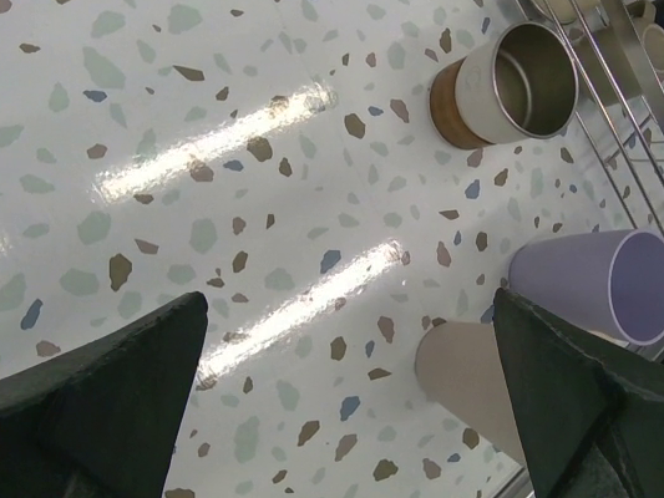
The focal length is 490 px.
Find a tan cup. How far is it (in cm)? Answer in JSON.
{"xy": [512, 91], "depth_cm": 37.6}
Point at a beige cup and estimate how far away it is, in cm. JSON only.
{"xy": [457, 365], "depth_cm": 31.1}
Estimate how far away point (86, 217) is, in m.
0.27
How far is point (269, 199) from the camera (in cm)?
31.5
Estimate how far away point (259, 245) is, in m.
0.31
